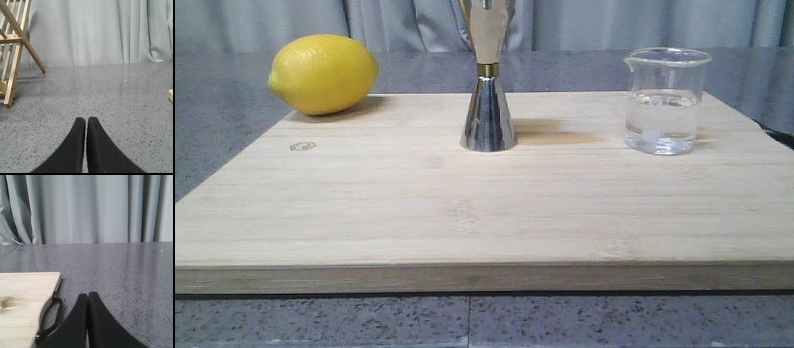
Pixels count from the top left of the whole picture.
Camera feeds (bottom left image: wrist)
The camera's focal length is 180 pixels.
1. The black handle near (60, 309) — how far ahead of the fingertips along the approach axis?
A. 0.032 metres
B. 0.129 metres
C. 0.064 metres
B
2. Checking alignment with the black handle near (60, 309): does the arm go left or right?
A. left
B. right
A
